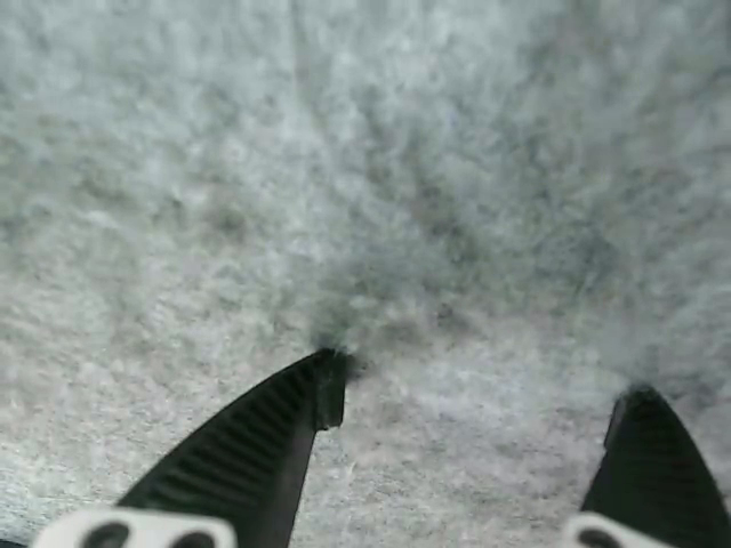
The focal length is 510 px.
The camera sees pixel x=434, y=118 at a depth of 0.068 m.
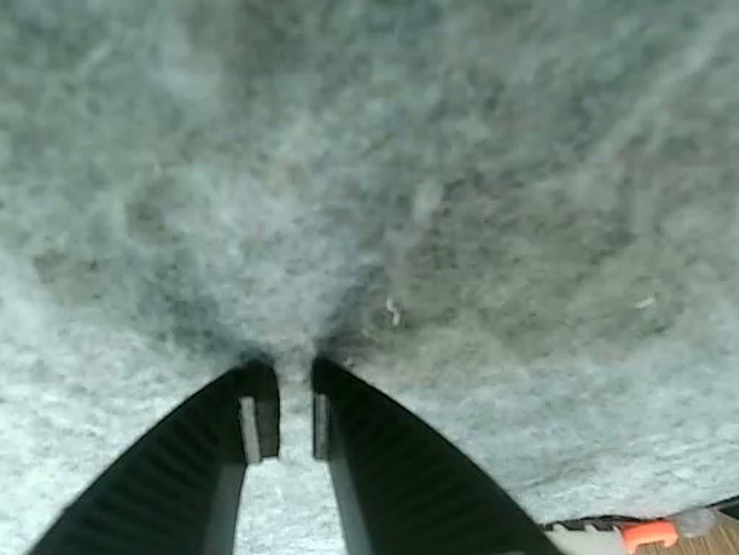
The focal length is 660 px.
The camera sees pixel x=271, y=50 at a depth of 0.074 m.
